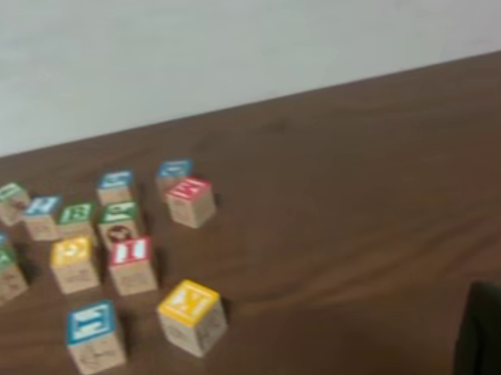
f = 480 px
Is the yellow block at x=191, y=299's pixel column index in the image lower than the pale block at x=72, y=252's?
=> no
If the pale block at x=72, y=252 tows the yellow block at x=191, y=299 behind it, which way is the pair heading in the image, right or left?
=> left
